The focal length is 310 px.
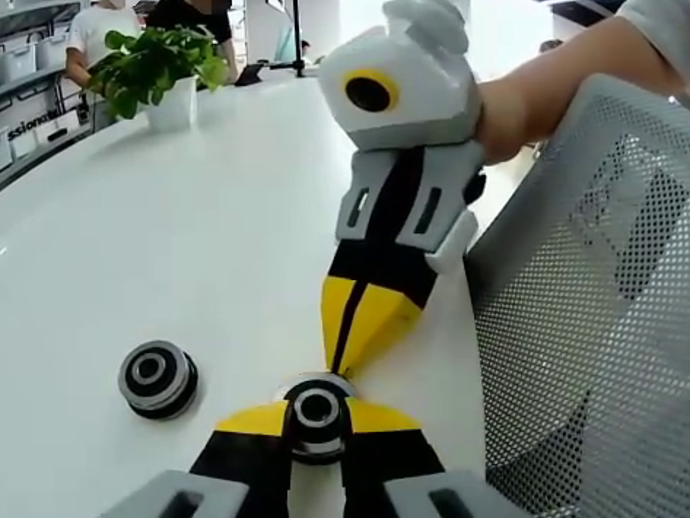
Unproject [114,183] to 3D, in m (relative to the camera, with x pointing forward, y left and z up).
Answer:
(0.393, 0.376, 0.127)

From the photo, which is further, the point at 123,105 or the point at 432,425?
the point at 123,105

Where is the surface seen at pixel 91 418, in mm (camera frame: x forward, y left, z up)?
(116, 147, -94)

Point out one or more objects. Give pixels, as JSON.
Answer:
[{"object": "grey mesh chair", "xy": [626, 345]}]

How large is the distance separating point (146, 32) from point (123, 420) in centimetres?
79.2

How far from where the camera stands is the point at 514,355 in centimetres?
17.3

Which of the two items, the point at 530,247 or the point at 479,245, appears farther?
the point at 479,245

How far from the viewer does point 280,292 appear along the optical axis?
0.207 meters

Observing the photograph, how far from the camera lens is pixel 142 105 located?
56.2 cm

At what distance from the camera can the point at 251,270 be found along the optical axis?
22.5 centimetres

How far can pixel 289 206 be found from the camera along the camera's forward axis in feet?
0.990

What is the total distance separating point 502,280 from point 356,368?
13.4 cm

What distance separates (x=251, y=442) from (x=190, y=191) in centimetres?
33.7

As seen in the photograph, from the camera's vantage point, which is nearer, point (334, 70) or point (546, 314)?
point (334, 70)

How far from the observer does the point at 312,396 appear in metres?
0.127

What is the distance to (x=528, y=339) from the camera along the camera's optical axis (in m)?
0.168

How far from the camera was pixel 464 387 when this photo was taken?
5.91 inches

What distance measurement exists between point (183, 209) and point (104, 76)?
1.803 ft
